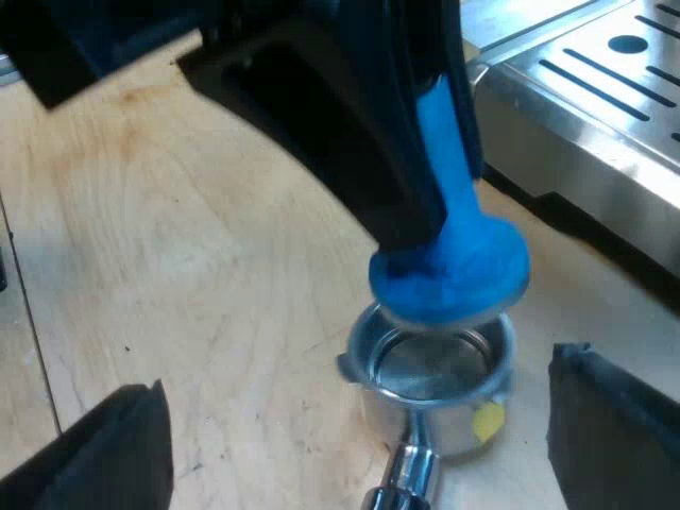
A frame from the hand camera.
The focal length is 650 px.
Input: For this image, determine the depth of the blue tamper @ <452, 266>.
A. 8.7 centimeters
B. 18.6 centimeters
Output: B
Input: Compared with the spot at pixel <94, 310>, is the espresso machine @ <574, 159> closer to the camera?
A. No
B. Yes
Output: B
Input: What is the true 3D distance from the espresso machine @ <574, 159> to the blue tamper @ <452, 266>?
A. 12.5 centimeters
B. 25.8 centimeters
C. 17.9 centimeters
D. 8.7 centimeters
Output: A
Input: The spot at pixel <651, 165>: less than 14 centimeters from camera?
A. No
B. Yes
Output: A
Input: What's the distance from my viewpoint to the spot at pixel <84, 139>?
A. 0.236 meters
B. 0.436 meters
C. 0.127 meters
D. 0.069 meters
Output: B
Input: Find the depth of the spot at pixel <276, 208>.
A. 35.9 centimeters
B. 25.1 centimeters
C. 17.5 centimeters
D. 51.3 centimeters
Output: A
